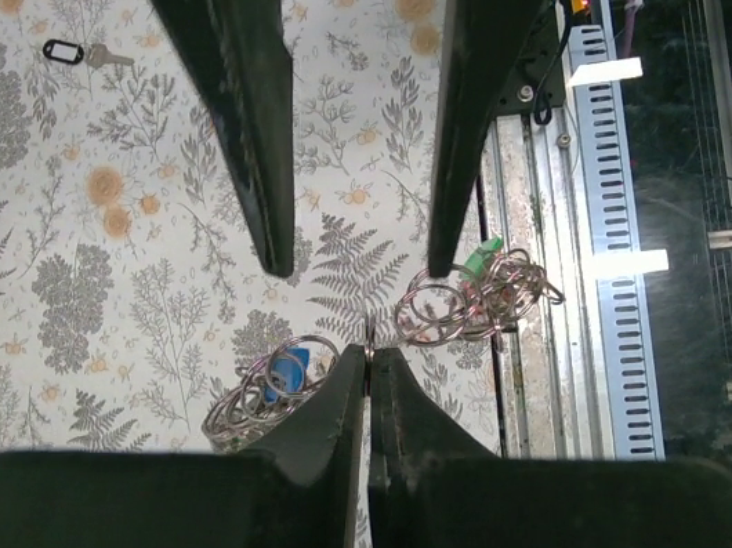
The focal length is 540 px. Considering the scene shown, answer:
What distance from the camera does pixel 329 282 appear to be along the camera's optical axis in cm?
50.0

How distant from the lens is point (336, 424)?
0.088m

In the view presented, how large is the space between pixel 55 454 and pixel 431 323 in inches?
17.77

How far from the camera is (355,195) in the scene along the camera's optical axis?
19.88 inches

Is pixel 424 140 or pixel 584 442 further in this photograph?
pixel 424 140

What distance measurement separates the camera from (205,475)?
0.033 meters

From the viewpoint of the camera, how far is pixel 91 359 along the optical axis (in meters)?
0.531

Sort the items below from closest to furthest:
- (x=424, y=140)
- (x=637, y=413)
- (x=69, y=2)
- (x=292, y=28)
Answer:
(x=637, y=413), (x=424, y=140), (x=292, y=28), (x=69, y=2)

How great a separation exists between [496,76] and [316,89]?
459mm

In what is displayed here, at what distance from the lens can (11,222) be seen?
56.0 cm

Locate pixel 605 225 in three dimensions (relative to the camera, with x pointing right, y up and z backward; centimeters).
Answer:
(21.0, 4.2, -46.6)

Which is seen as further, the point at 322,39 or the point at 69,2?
the point at 69,2

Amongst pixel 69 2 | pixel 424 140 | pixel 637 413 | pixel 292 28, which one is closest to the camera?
pixel 637 413

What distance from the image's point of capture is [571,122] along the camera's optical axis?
0.480 meters

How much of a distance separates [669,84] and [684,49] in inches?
1.39

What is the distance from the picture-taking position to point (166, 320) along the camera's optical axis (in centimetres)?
52.2

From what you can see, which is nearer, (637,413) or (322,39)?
(637,413)

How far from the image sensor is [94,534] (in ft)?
0.100

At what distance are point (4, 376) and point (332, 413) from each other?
58.3 centimetres

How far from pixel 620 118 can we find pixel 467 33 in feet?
1.477

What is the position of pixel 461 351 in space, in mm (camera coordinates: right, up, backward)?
(85, -69, -475)

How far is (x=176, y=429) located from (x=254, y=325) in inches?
4.96

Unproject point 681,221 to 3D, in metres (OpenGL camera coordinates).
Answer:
(0.273, 0.045, -0.455)
